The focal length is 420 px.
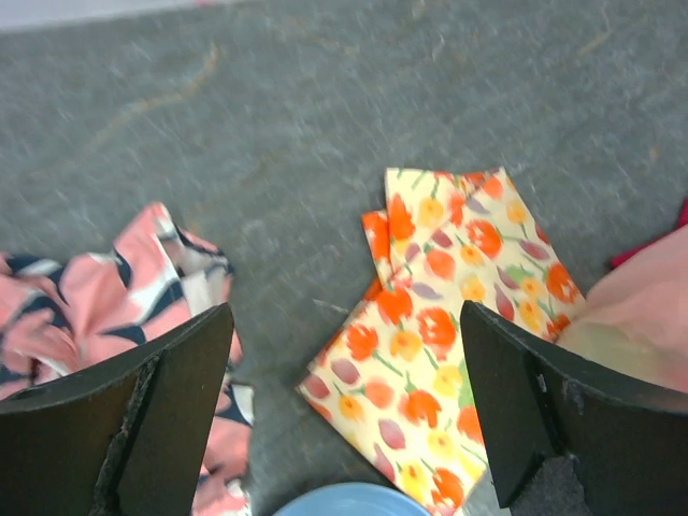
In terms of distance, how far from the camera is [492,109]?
0.515 m

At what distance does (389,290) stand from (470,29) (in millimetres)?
382

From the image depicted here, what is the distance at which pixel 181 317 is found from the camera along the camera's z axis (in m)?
0.329

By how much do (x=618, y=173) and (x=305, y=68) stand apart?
0.405 meters

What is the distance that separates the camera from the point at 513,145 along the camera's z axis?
0.504 m

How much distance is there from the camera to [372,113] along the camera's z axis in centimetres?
48.0

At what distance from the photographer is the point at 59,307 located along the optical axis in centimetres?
32.7

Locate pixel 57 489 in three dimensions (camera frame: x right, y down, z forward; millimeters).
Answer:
(-45, 36, 64)

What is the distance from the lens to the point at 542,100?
534 millimetres

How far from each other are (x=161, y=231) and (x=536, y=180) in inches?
16.18

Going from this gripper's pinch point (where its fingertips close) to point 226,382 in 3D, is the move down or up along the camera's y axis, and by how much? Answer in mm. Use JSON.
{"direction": "down", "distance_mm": 83}

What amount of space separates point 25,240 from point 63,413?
1.306ft

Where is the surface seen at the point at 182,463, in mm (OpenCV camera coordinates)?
(-43, 52, 106)

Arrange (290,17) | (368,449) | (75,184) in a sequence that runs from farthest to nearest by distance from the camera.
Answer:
(290,17) > (75,184) > (368,449)

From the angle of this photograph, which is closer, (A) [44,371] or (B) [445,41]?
(A) [44,371]

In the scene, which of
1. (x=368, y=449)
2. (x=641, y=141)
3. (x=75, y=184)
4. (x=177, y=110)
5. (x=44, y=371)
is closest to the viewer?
(x=44, y=371)

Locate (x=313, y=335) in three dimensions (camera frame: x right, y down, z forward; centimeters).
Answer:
(-3.4, 7.1, 39.5)

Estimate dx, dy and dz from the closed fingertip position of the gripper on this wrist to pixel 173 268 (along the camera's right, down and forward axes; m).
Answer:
(-0.137, -0.012, 0.181)

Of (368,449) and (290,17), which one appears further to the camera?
(290,17)

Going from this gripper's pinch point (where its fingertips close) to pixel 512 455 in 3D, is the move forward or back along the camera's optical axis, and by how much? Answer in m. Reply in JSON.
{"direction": "back", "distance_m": 0.046}

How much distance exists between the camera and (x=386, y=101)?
0.489 metres

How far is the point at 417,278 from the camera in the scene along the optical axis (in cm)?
40.7

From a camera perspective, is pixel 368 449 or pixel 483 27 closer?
pixel 368 449

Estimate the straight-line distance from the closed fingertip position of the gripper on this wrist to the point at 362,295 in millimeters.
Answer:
267

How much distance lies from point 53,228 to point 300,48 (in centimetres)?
32.3

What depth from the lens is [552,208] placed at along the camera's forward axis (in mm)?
488

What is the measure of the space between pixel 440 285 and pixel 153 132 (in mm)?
326
